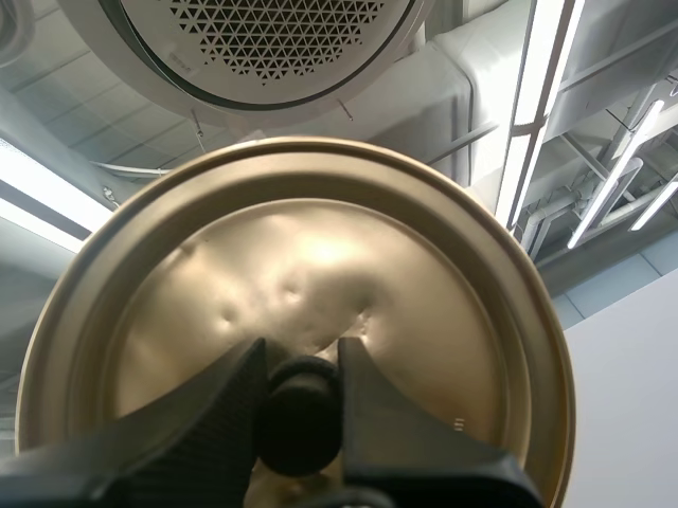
Which sits closer to the camera, the surface at (17, 161) or the surface at (426, 124), in this frame?
a: the surface at (17, 161) b: the surface at (426, 124)
-> a
What's the camera's distance to the surface at (415, 20)?
a: 2.69 metres b: 0.34 metres c: 0.68 metres d: 1.35 metres
-> b
Estimate the camera's range to the surface at (339, 95).
a: 0.37 metres b: 0.79 metres
-> a
depth check: the surface at (644, 82) vs the surface at (589, 306), which is farther
a: the surface at (589, 306) b: the surface at (644, 82)
-> a
Distance of the surface at (638, 218) from the lens?
a: 29.86 metres b: 15.31 metres c: 7.85 metres d: 4.03 metres
-> d
Say how far the surface at (589, 306) is from the surface at (644, 82).
a: 3.00 metres b: 0.72 metres c: 6.10 metres d: 1.47 metres
-> a
Find the real distance, not the image one, between the surface at (17, 161) and the surface at (339, 95).
a: 2.07 metres b: 1.39 metres c: 3.07 metres
-> b
how far between the surface at (415, 20) and the surface at (638, 218)
a: 4.65 metres b: 2.99 metres
-> a
